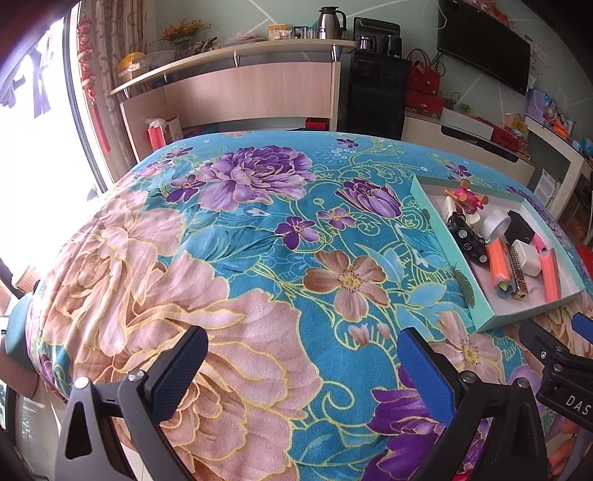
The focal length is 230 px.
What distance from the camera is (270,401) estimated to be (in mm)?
133

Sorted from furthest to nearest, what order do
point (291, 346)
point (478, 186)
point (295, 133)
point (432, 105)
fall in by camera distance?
point (432, 105) → point (295, 133) → point (478, 186) → point (291, 346)

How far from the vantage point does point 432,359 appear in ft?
0.248

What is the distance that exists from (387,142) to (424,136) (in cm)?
104.7

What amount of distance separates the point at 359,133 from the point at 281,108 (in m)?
0.542

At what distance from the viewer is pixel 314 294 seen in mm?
190

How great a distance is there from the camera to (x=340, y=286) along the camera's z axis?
0.195 metres

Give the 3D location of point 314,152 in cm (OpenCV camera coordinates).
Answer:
(2.5, -19.5, 37.6)

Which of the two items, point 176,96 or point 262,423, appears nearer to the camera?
point 262,423

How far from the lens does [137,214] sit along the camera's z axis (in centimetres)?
26.4

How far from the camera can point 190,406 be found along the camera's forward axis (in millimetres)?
125

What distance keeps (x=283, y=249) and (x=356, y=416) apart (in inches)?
6.32

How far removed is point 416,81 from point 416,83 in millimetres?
11

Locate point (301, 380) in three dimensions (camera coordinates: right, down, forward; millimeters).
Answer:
(0, 83, 144)

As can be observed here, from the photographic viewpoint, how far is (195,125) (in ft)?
4.414

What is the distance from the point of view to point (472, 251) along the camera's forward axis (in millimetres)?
200

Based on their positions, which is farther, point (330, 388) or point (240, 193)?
point (240, 193)

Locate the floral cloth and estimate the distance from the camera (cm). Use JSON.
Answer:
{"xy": [259, 259], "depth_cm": 21.3}
